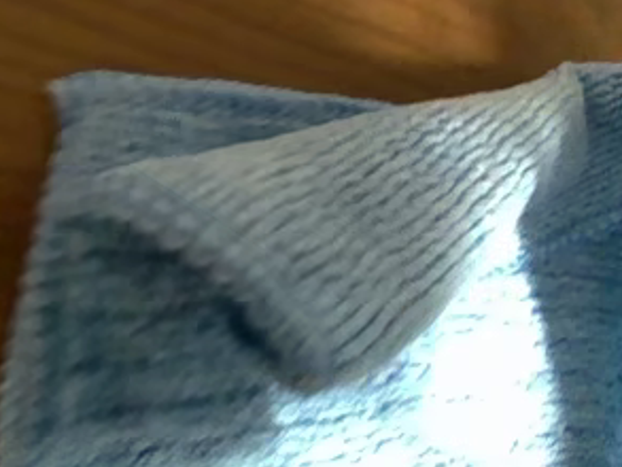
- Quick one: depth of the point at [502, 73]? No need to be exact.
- Its depth is about 14 cm.
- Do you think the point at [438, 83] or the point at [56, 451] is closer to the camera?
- Going with the point at [56, 451].
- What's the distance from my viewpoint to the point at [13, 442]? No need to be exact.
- I'd estimate 9 cm.
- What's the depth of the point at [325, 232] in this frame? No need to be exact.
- It's roughly 9 cm from the lens.
